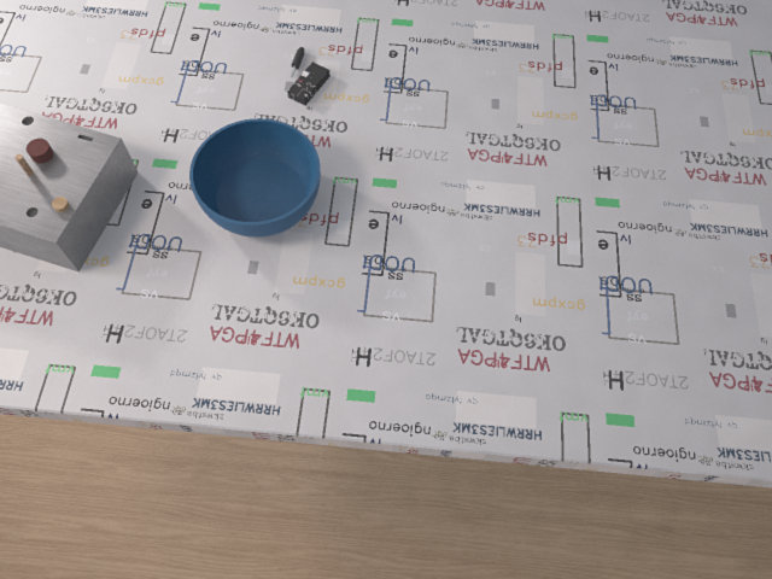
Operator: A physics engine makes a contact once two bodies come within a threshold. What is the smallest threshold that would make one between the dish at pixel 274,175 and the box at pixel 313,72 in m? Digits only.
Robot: 0.07
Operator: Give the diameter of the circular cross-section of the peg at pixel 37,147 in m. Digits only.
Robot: 0.02
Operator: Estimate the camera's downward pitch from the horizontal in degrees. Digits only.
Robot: 63
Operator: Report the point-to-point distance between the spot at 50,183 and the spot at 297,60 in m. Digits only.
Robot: 0.33
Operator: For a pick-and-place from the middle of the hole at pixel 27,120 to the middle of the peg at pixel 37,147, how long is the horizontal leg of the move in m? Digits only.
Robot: 0.05
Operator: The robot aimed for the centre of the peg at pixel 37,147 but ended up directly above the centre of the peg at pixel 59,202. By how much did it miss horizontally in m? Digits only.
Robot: 0.07
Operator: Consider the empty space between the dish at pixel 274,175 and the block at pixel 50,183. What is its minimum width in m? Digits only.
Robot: 0.08
